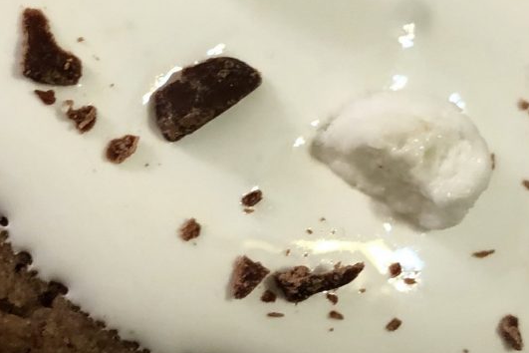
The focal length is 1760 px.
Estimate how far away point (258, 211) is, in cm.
10.7
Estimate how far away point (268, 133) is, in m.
0.108
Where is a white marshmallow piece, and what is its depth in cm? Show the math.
Location: (407, 155)
Edges: (327, 124), (484, 185)
Apparent size = sqrt((484 - 327)^2 + (185 - 124)^2) = 168 px
Actual size ≈ 1.0 cm
Depth = focal length * actual size / apparent size = 1760 * 1.0 / 168 = 10.5 cm
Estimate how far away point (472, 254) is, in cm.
11.0
